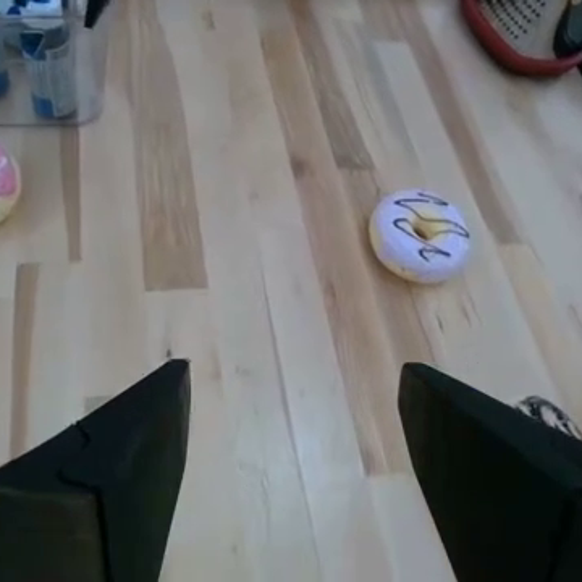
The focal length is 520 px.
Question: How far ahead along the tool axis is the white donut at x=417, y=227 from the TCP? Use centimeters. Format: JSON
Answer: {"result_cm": 32.8}

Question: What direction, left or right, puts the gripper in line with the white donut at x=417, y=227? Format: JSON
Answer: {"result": "right"}

